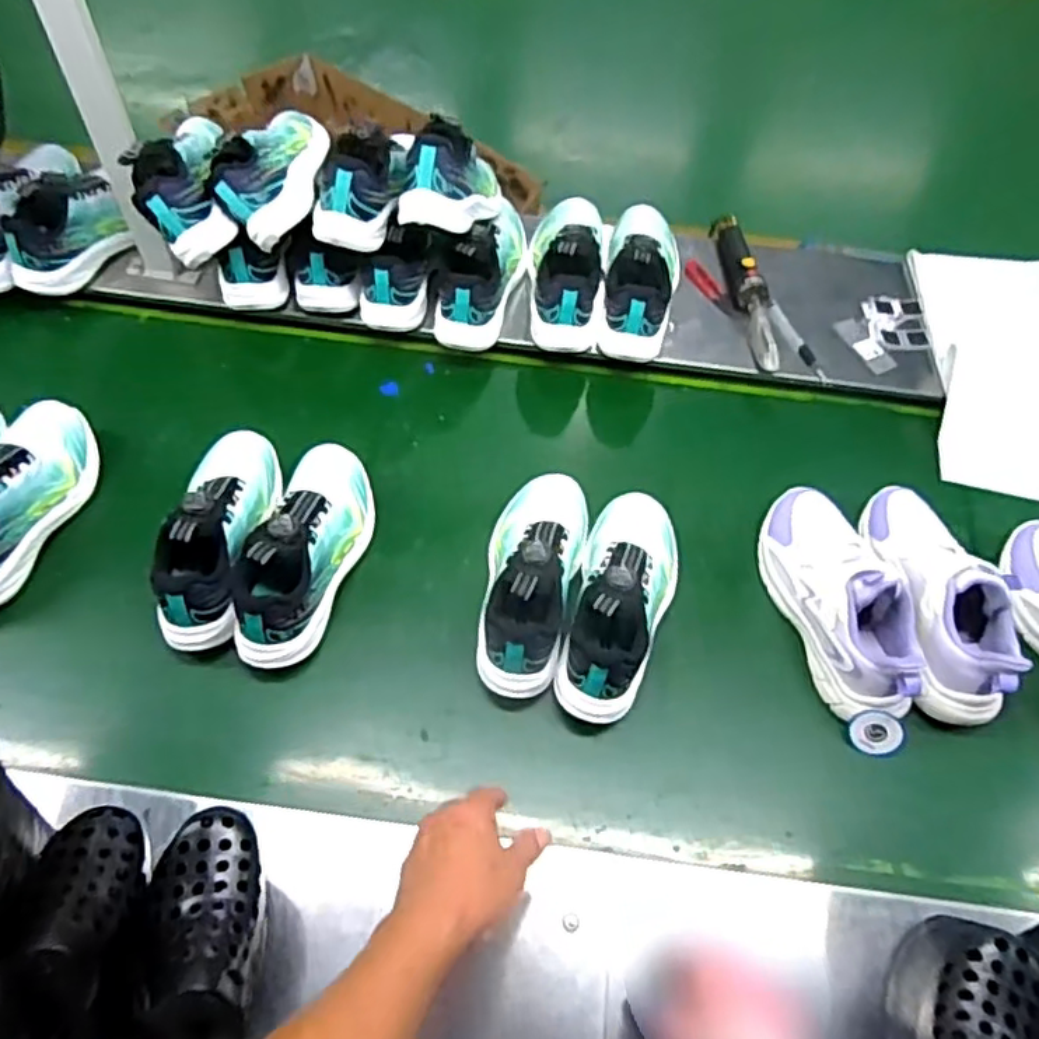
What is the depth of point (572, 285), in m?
0.918
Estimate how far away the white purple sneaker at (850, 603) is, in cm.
77.4
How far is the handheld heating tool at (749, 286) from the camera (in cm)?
101.6
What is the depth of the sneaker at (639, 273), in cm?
97.1
